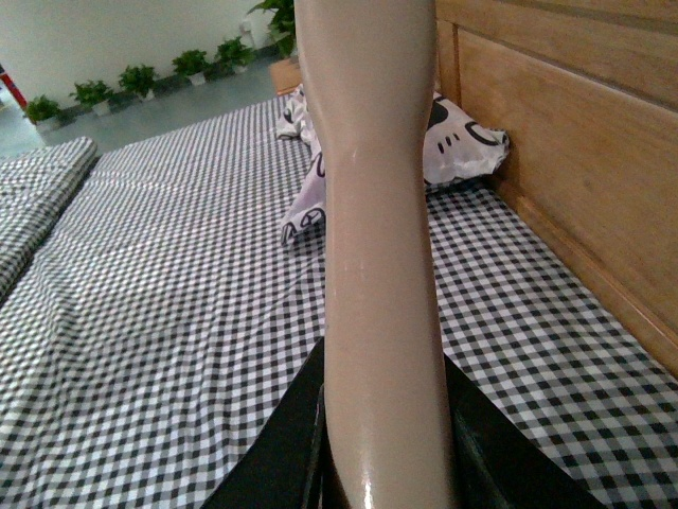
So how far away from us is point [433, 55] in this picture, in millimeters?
about 110 millimeters
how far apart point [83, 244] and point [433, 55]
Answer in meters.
about 1.079 meters
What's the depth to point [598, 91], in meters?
about 0.448 meters
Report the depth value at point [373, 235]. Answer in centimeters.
about 8.9 centimeters
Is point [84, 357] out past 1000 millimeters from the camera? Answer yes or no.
no
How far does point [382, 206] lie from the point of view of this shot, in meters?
about 0.092 meters
